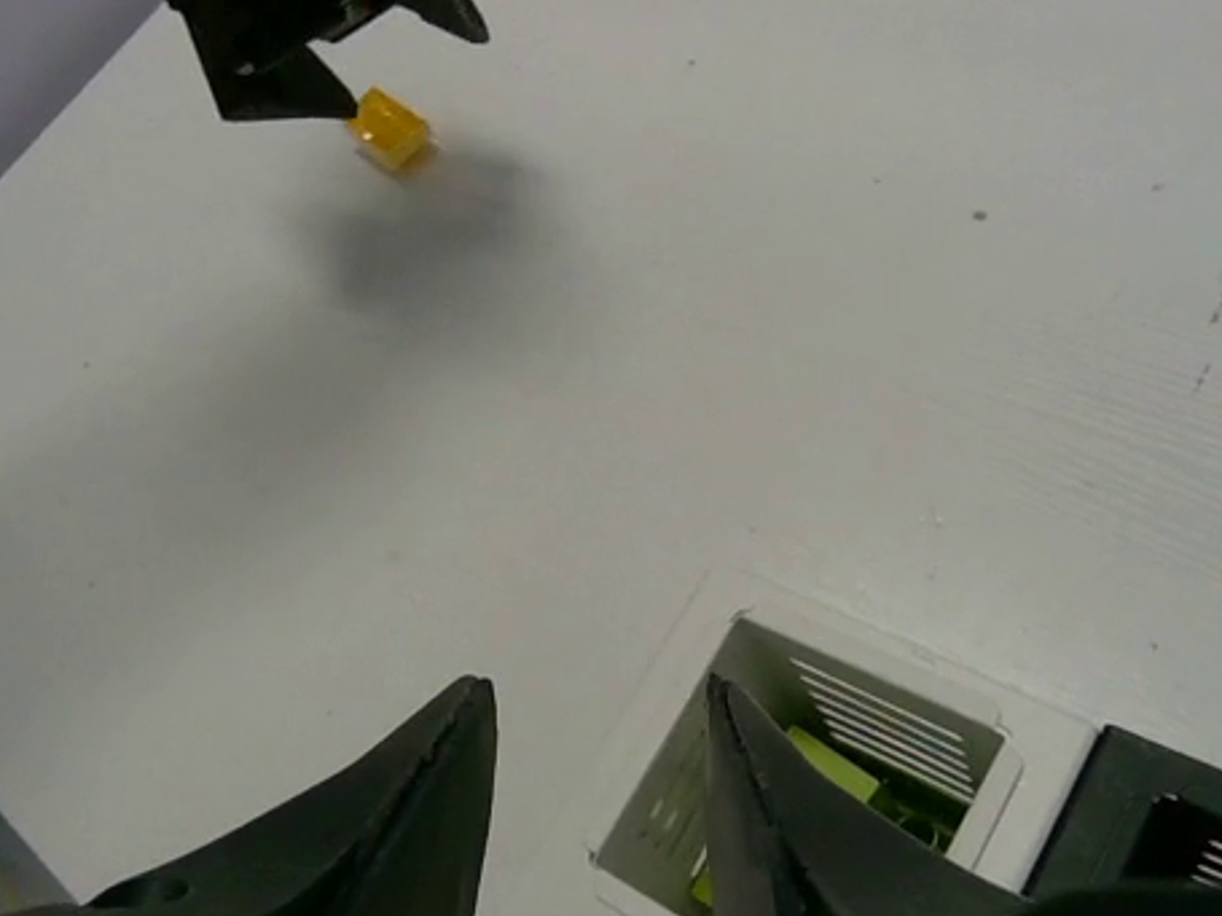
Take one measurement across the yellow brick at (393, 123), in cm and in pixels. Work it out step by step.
True size ≈ 3.8 cm
Edges: (365, 153), (410, 107)
Apparent size = √((410 − 365)² + (153 − 107)²) = 64 px
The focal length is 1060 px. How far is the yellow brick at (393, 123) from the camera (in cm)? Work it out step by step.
Distance from the camera = focal length × true size ÷ apparent size = 1060 × 3.8 ÷ 64 = 62.9 cm
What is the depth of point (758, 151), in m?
0.538
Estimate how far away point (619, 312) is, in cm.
52.1
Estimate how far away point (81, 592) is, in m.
0.562
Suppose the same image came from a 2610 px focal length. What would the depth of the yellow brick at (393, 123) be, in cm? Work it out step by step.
Distance from the camera = focal length × true size ÷ apparent size = 2610 × 3.8 ÷ 64 = 155.0 cm
